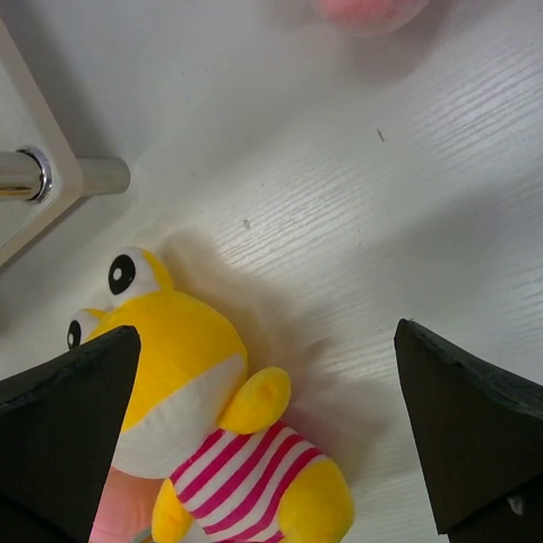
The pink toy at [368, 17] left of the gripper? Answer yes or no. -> No
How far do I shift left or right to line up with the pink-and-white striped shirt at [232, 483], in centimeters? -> Left by 2.0 cm
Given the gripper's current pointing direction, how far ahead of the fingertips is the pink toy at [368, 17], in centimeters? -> 8.2 cm
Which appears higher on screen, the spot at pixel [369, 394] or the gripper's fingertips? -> The gripper's fingertips
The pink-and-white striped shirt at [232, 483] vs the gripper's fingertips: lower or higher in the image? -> Lower
